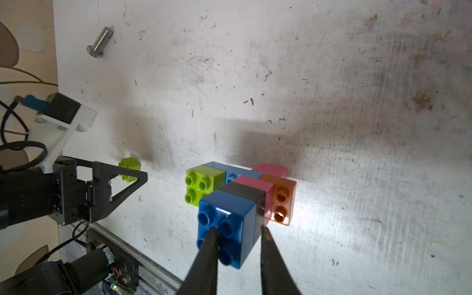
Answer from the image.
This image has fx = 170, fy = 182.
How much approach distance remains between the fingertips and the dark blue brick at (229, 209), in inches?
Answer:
I'd say 0.3 inches.
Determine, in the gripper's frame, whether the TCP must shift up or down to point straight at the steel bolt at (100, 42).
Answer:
Go up.
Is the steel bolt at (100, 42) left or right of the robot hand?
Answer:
That's left.
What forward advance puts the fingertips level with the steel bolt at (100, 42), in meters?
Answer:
Around 0.311 meters to go.
